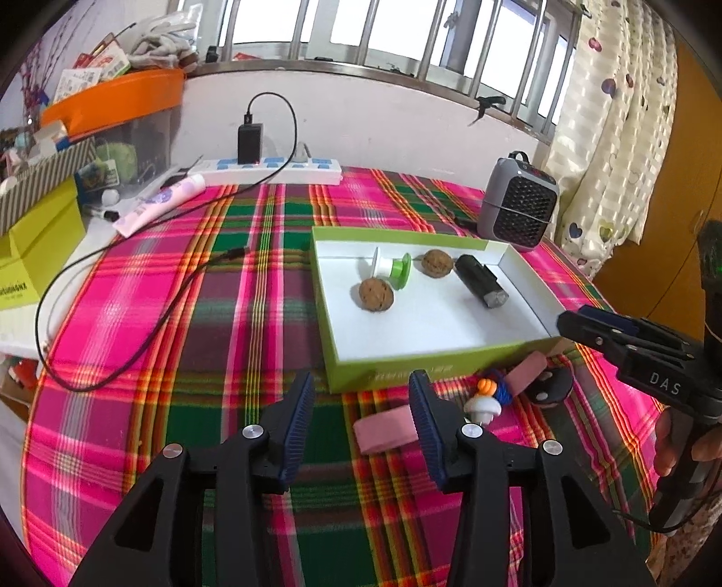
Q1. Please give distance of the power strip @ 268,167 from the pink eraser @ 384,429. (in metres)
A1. 0.397 metres

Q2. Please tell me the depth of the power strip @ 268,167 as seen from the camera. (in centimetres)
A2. 37.4 centimetres

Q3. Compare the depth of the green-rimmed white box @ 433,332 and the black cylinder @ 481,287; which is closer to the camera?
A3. the green-rimmed white box

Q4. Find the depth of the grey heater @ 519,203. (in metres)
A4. 0.317 metres

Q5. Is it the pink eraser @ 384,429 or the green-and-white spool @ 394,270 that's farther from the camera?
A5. the green-and-white spool

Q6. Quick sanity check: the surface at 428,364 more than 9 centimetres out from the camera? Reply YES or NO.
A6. YES

